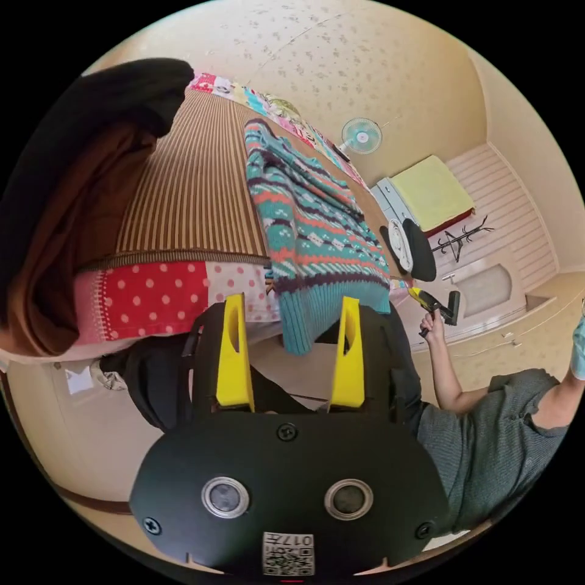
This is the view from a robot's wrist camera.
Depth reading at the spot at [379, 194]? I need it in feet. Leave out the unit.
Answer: 7.7
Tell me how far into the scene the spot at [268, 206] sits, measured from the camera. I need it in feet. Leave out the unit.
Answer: 0.9
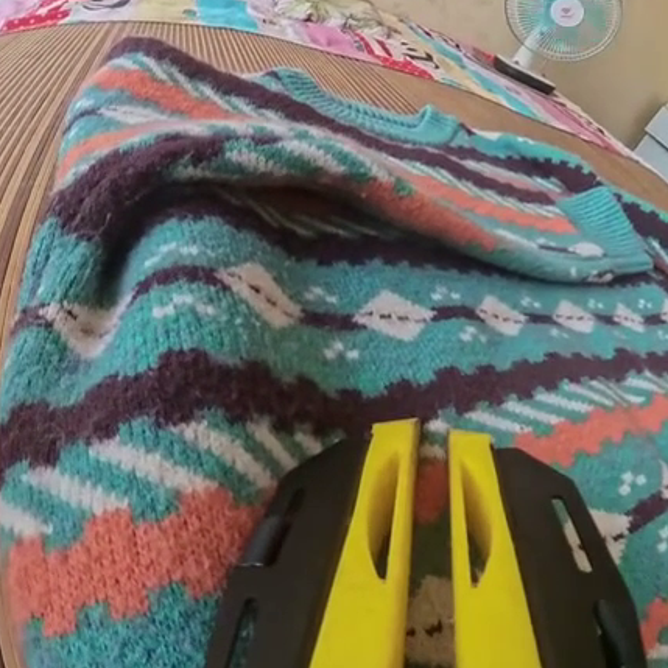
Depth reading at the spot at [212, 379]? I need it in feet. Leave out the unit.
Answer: 0.5
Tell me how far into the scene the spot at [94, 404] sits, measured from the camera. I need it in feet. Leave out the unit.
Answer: 0.5
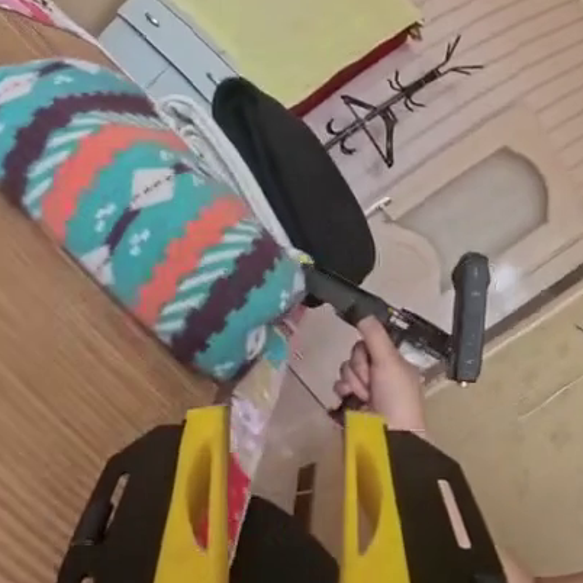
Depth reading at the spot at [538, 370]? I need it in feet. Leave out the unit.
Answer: 4.5
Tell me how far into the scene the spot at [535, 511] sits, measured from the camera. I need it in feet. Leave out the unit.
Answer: 2.9
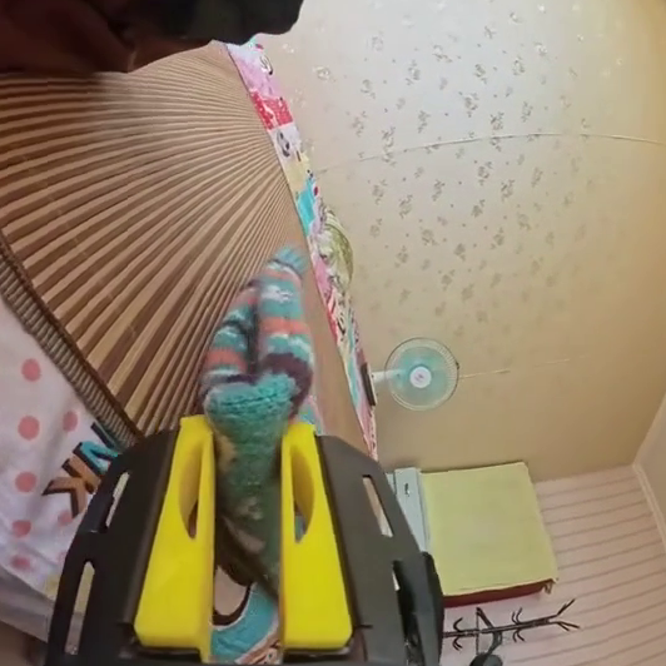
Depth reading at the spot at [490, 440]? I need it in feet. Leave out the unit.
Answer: 9.2
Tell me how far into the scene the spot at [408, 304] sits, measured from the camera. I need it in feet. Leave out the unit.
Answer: 7.4
